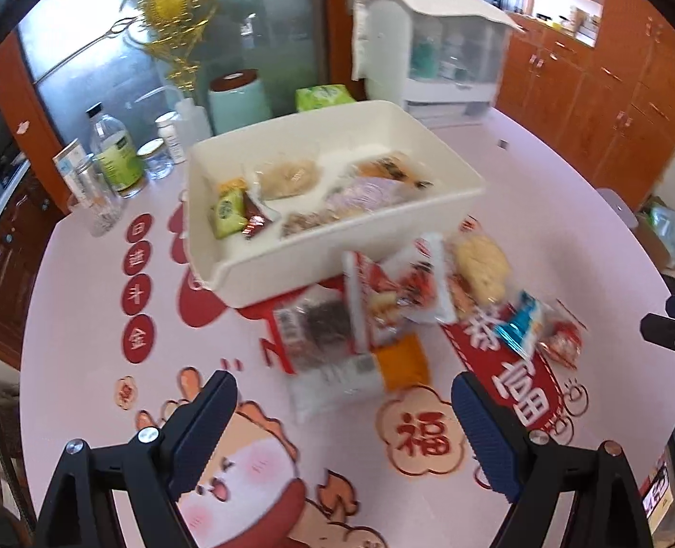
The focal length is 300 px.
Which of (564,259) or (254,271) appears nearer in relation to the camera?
(254,271)

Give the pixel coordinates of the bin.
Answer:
(343,258)

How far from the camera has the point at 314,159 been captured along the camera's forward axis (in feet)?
1.47

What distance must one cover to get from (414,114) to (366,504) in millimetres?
580

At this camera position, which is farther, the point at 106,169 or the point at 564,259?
the point at 106,169

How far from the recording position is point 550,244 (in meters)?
0.35

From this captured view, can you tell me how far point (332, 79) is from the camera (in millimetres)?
549

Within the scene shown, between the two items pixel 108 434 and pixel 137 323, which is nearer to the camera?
pixel 108 434

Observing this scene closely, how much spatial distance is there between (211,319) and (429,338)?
231 millimetres

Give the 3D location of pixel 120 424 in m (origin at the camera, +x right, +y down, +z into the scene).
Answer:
(-0.241, 0.160, 0.227)

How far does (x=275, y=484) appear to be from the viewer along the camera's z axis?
20.5 centimetres

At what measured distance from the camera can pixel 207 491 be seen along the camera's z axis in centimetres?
19.6

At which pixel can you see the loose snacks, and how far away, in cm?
[391,306], 24.4 cm

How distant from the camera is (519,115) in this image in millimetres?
1584

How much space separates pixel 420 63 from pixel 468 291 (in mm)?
394

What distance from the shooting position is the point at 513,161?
0.47m

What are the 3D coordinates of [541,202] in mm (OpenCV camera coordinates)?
(341, -128, 400)

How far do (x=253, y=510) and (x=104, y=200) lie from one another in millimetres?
549

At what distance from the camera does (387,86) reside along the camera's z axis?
0.46 m
